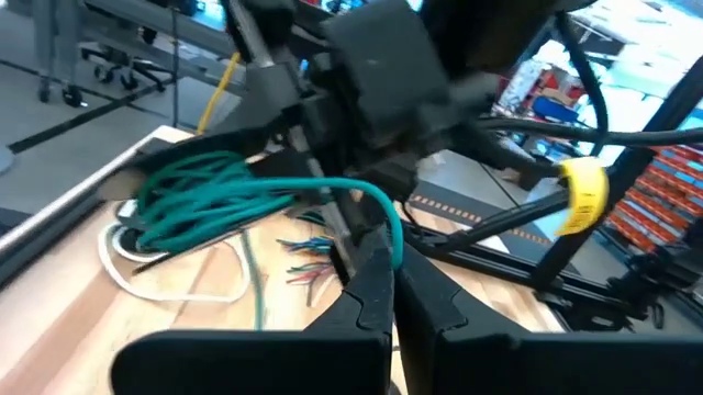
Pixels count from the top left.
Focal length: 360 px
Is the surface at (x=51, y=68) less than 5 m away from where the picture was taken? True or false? True.
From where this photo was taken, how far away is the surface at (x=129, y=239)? About 0.398 m.
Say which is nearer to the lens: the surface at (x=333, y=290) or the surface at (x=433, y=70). The surface at (x=433, y=70), by the look of it.
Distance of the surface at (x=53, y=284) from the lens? The surface at (x=53, y=284) sits about 0.325 m away.
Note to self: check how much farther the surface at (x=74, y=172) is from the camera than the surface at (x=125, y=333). That's about 1.270 m.
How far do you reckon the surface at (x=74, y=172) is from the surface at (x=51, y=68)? 0.907 m or so.
